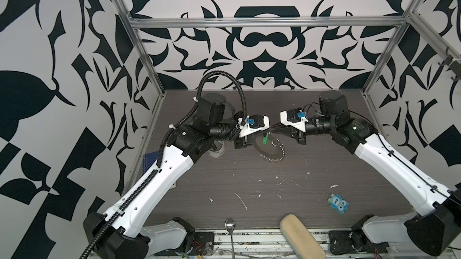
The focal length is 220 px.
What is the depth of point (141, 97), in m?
1.08
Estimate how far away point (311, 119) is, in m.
0.61
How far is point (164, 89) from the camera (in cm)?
126.3
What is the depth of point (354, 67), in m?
1.17
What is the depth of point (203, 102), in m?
0.51
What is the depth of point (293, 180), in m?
0.91
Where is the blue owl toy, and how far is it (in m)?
(335, 201), 0.831 m
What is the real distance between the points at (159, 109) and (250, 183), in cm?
65.5
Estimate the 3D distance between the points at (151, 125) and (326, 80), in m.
0.99
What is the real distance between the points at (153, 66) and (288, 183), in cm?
89.4
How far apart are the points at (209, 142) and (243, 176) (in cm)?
44.4
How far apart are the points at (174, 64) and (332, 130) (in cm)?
90.3
